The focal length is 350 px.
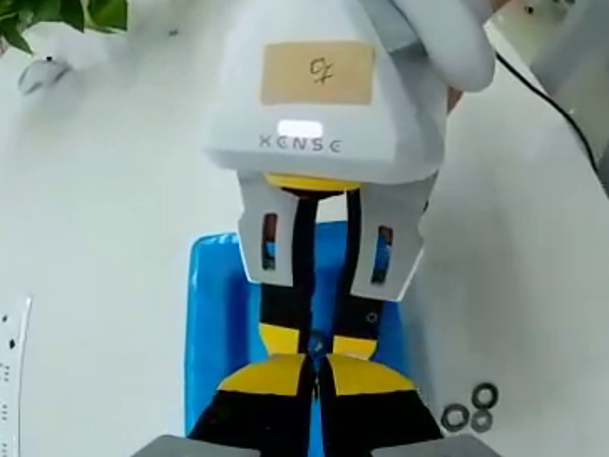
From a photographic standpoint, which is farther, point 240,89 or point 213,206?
point 213,206

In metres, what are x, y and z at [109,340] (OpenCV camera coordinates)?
(-0.158, 0.094, 0.247)

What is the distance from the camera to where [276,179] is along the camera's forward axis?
0.094 meters

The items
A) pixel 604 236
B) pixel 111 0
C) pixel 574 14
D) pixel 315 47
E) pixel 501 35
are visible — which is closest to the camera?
pixel 315 47

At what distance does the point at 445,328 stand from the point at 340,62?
0.673 feet

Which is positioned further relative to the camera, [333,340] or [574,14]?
[574,14]

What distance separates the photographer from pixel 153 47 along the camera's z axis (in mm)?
458

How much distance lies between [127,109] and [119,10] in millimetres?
142

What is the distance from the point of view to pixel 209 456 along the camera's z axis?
5.6 centimetres

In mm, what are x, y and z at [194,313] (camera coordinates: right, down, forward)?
(-64, 51, 198)

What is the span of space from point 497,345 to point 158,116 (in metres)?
0.402

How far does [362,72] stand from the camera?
0.239 feet

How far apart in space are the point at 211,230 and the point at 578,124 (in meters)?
0.418

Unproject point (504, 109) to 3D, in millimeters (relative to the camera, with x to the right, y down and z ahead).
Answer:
(210, -120, 312)

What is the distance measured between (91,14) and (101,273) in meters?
0.340

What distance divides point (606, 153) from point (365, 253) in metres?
0.348

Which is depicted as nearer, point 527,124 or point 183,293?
point 183,293

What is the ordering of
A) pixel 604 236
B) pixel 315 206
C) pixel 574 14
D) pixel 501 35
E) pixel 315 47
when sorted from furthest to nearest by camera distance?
pixel 501 35 → pixel 574 14 → pixel 604 236 → pixel 315 206 → pixel 315 47

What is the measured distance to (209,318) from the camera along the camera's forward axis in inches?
8.46

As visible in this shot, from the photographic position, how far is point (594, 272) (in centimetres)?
21.9

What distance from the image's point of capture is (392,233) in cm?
14.8

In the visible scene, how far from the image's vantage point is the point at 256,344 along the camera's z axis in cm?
23.4

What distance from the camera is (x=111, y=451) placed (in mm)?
202
